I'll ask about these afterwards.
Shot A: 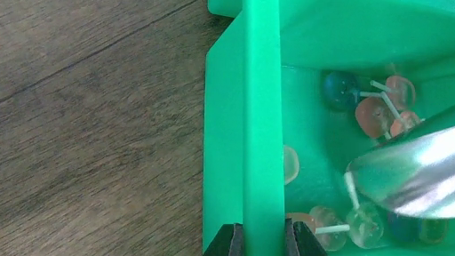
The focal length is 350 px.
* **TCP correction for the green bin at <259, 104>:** left 0.1 in / up 1.4 in
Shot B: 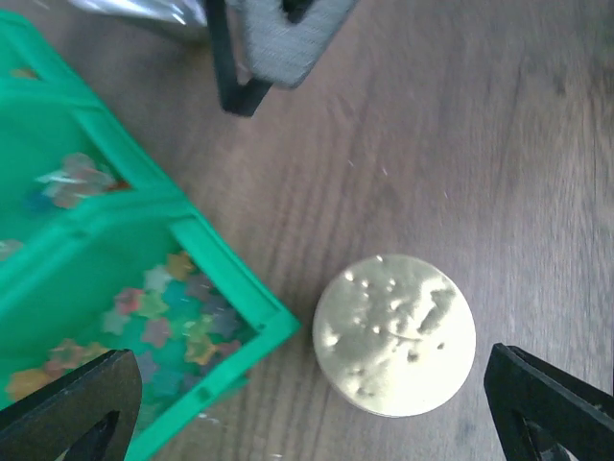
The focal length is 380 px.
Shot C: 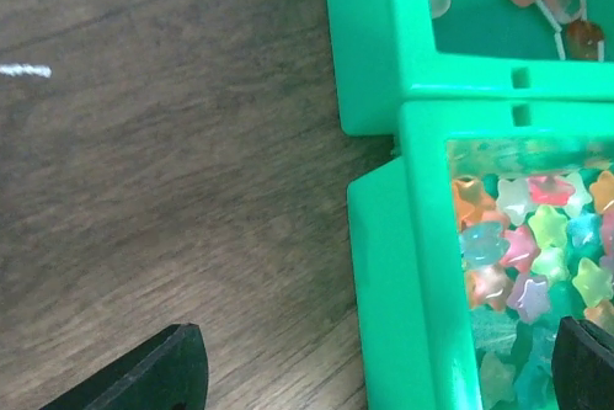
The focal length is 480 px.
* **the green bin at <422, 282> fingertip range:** 0.9 in
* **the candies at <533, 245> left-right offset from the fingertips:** right 2.7 in
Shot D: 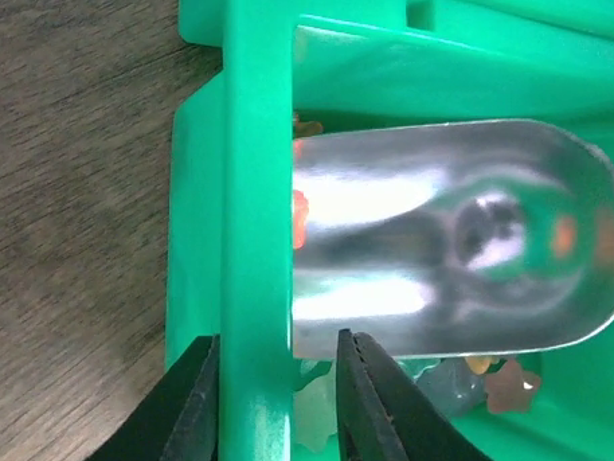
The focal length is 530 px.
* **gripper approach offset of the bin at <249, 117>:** 0.4 in
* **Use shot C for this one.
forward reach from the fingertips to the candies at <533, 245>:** 4.2 in
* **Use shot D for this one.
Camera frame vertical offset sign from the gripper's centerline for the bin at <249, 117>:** up
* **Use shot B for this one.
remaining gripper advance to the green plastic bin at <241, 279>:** 5.3 in
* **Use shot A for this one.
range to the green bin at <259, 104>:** 3.6 in
